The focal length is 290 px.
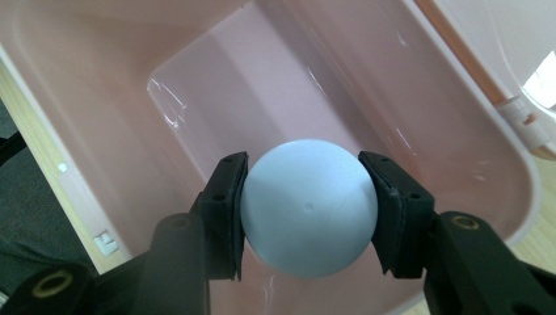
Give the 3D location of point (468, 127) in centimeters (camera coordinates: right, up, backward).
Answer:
(9.0, 1.4, -13.3)

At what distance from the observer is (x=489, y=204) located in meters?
0.130

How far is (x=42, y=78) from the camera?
137 millimetres

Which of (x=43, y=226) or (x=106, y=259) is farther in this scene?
(x=43, y=226)

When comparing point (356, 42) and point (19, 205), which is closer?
point (356, 42)

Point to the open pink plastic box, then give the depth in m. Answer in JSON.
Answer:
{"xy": [112, 84], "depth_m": 0.203}

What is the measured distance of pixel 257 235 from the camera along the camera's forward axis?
0.082 m

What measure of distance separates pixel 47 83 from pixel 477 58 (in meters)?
0.195

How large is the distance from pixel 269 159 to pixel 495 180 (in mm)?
112

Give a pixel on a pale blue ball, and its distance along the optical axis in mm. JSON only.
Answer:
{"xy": [308, 208], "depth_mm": 81}

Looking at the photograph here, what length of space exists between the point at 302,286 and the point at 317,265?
18.0 centimetres

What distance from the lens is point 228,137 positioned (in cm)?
24.6

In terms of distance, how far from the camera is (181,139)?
0.823 ft

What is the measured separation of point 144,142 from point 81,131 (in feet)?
0.195

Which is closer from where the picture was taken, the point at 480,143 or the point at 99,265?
the point at 480,143

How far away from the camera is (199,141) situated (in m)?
0.249

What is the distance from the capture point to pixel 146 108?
9.68 inches

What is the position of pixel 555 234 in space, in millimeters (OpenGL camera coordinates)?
(218, -61, -223)

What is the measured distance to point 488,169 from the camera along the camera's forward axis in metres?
0.134
